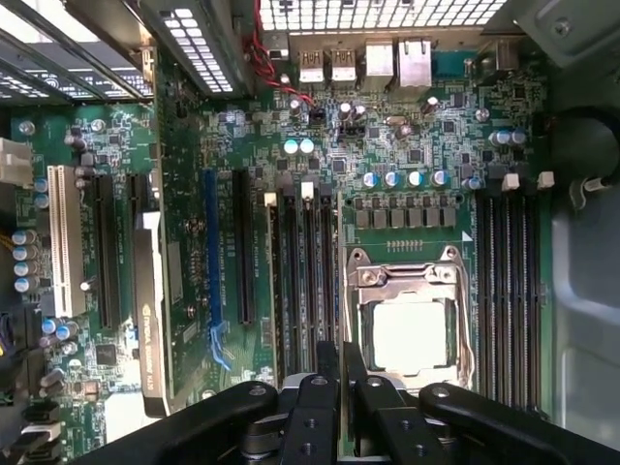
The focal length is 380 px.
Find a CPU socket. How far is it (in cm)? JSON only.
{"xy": [408, 309], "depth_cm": 22.4}
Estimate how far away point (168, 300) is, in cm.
15.8
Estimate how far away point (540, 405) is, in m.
0.231
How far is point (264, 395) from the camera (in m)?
0.098
